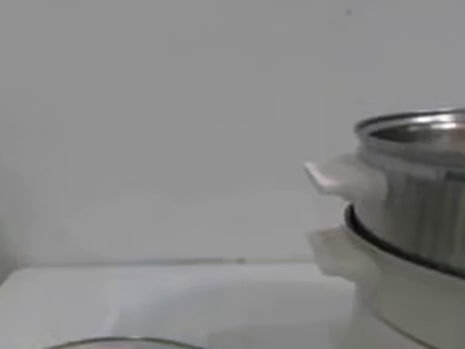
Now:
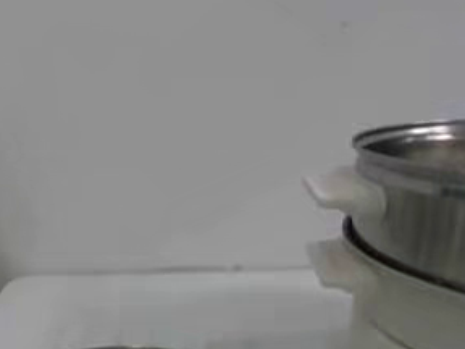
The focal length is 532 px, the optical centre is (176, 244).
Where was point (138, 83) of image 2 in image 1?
[140, 73]
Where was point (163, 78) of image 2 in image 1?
[166, 68]
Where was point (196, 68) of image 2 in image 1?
[198, 58]
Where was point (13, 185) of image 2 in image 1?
[15, 176]
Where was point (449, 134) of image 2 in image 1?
[454, 123]
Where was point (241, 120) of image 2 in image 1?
[244, 111]
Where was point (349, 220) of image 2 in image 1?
[351, 208]
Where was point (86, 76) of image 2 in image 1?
[88, 66]
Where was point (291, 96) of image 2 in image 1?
[294, 86]
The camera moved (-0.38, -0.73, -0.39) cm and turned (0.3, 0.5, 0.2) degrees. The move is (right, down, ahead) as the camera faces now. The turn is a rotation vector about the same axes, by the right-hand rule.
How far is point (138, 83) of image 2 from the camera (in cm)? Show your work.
Same point in image 1: (140, 73)
Lens distortion: small
With the camera's turn undone = (140, 73) rotated by (-0.3, -0.5, -0.2) degrees = (135, 76)
Parallax in y = 76 - 83 = -7 px, too small to triangulate
Estimated depth ≈ 67.6 cm
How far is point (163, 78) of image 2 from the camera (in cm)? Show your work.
Same point in image 1: (166, 68)
Lens distortion: small
With the camera's turn undone = (166, 68) rotated by (-0.3, -0.5, -0.2) degrees = (161, 71)
Parallax in y = 71 - 78 = -7 px, too small to triangulate
Estimated depth ≈ 67.3 cm
